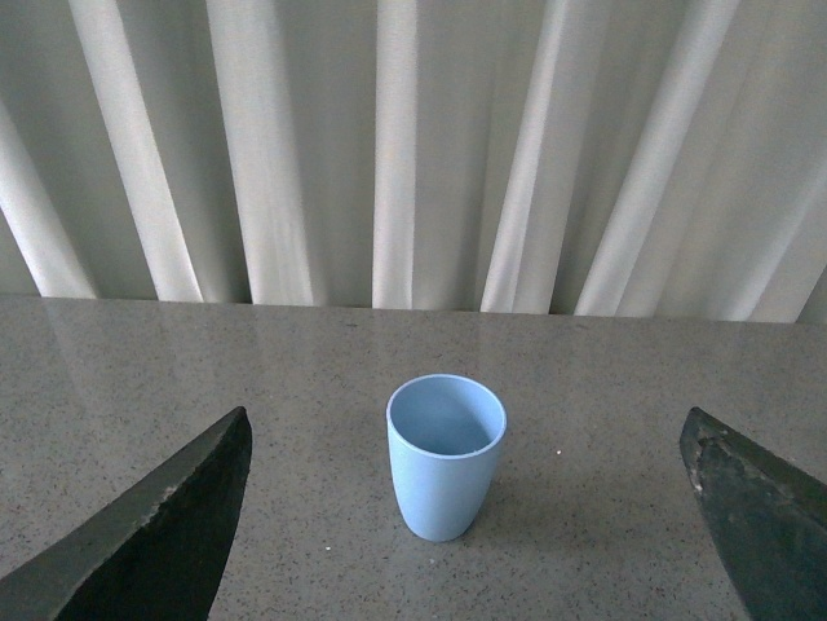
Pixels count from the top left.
Let me know the depth of the blue cup. (in mm) A rough figure will do. Leave out the unit.
=> 391
